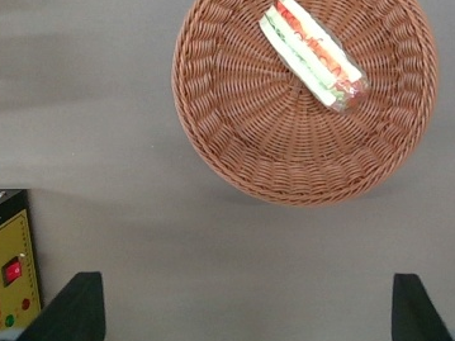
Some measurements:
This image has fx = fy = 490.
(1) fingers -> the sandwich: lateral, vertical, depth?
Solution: 1.5 in right; 2.5 in up; 13.5 in forward
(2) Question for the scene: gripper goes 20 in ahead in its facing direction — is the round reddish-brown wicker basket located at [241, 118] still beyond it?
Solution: no
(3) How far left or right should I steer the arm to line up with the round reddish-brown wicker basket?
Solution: 1.7 in left
